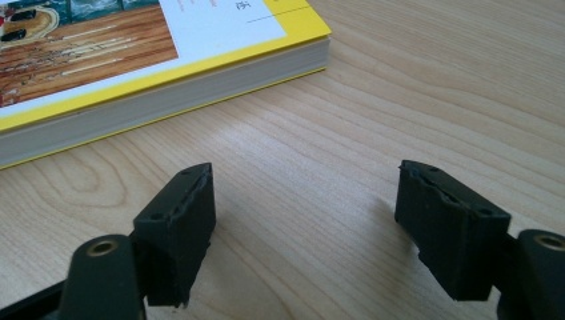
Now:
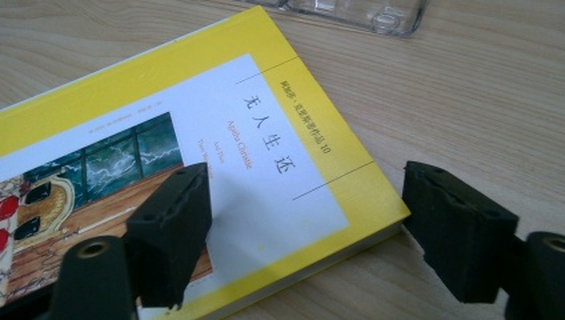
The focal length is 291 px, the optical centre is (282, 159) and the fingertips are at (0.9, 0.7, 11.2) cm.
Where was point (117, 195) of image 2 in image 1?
[99, 19]
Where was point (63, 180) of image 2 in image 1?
[48, 9]
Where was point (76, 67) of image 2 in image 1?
out of view
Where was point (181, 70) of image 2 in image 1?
out of view
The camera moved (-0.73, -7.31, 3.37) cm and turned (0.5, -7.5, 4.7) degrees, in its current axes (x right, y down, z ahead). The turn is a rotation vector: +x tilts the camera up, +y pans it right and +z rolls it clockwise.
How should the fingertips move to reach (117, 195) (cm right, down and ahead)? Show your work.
Match in image 1: (99, 19)
Lens distortion: small
Corrected for the turn = (99, 19) rotated by (-0.5, 7.5, -4.7) degrees = (139, 45)
Shift in y = 45 − 195 = -150 px
Pixels from centre = 45 − 159 = -114 px
Depth = (focal length × move down − pixels from centre × move ahead) ÷ shift = (291 × (-7.31) − (-114) × 3.37) ÷ (-150) = (-2127.21 − (-384.18)) ÷ (-150) = -1743.03 ÷ (-150) = 11.6 cm
Right of the camera = (x − centre x) × depth ÷ focal length = (117 − 282) × 11.6 ÷ 291 = -6.6 cm
Down from the camera = (y − centre y) × depth ÷ focal length = (195 − 159) × 11.6 ÷ 291 = 1.4 cm
Offset = (right, down, depth) − fingertips = (-6.6, 1.4, 11.6) − (0.9, 0.7, 11.2) = (-7.5, 0.7, 0.4) cm
Between the fingers? no
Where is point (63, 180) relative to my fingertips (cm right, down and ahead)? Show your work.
Match in image 1: (48, 9)
Lens distortion: small
Corrected for the turn = (48, 9) rotated by (-0.5, 7.5, -4.7) degrees = (96, 42)
Shift in y = 42 − 180 = -138 px
Pixels from centre = 42 − 159 = -117 px
Depth = (focal length × move down − pixels from centre × move ahead) ÷ shift = (291 × (-7.31) − (-117) × 3.37) ÷ (-138) = (-2127.21 − (-394.29)) ÷ (-138) = -1732.92 ÷ (-138) = 12.6 cm
Right of the camera = (x − centre x) × depth ÷ focal length = (63 − 282) × 12.6 ÷ 291 = -9.5 cm
Down from the camera = (y − centre y) × depth ÷ focal length = (180 − 159) × 12.6 ÷ 291 = 0.9 cm
Offset = (right, down, depth) − fingertips = (-9.5, 0.9, 12.6) − (0.9, 0.7, 11.2) = (-10.4, 0.2, 1.4) cm
Between the fingers? no
